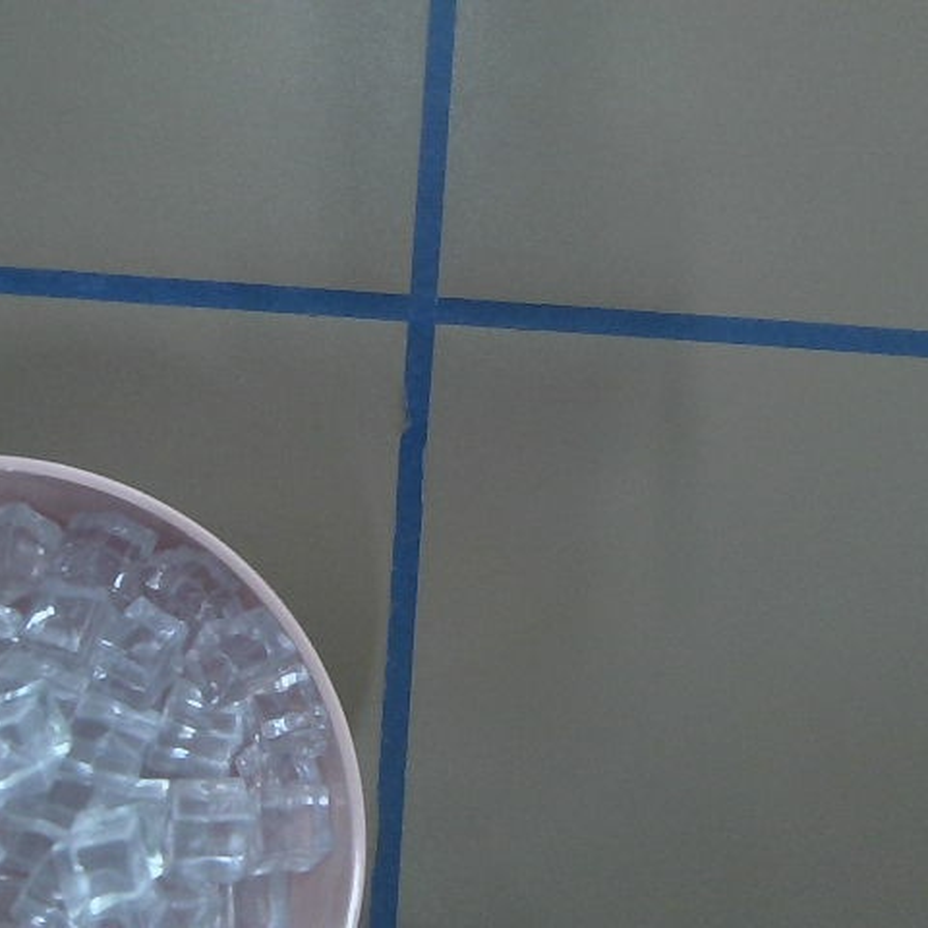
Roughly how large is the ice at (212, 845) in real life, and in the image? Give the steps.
True size: about 3.0 cm
Edge pixels: (210, 780), (214, 883)
Size in pixels = sqrt((214 - 210)^2 + (883 - 780)^2) = 103 px
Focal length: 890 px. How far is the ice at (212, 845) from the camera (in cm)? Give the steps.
Distance from the camera = focal length * true size / size in pixels = 890 * 3.0 / 103 = 25.9 cm
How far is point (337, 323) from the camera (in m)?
0.331
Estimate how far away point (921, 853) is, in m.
0.336
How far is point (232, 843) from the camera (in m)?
0.267
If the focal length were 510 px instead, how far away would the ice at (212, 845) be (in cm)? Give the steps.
Distance from the camera = focal length * true size / size in pixels = 510 * 3.0 / 103 = 14.9 cm
